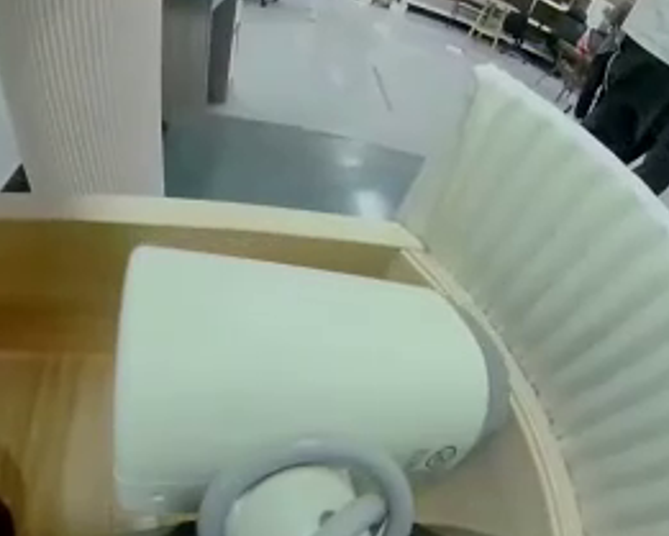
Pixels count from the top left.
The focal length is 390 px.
[request] What distance separates the hair dryer near (301, 370) from the camera?
[reply] That's 7.6 centimeters.
[request] Report the point-to-point distance between the point at (595, 501) and the hair dryer near (301, 370).
[reply] My estimate is 10.6 centimeters.
[request] In terms of depth, which comes first from the camera: the point at (219, 357) or the point at (78, 244)?
[reply] The point at (219, 357) sits closer.
[request] Check which of the point at (329, 373) and the point at (39, 52) is farther from the camera.
[reply] Looks like the point at (39, 52).
[request] Which of the point at (595, 501) and the point at (337, 147) is the camera farther from?
[reply] Probably the point at (337, 147).
[request] distance from camera to the point at (654, 319)?
[reply] About 9.2 centimeters from the camera.
[request] Length of the straight line joining the point at (654, 319) and the point at (219, 357)?
[reply] Estimated: 11.4 centimeters.
[request] I'm wondering how far the point at (78, 244) is from the point at (337, 147).
[reply] approx 147.7 centimeters
